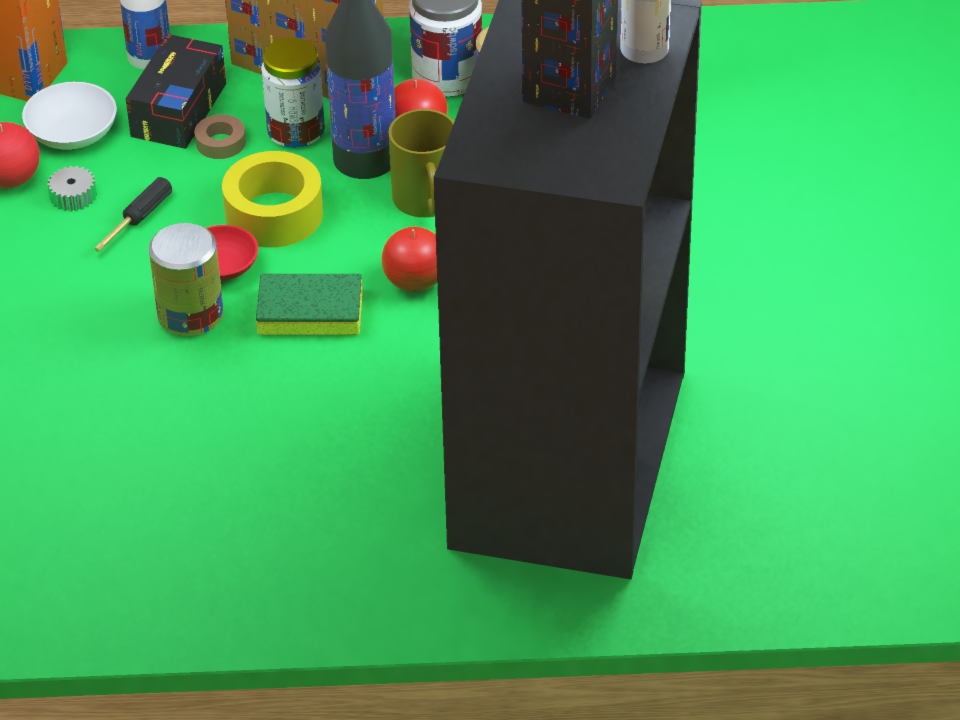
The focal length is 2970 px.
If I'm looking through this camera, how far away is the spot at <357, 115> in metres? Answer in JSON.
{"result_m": 3.41}
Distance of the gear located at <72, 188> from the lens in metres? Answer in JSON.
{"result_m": 3.44}
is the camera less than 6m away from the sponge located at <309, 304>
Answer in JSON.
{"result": true}
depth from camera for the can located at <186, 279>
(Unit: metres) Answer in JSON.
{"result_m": 3.23}
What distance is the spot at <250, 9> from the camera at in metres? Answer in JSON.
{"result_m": 3.55}
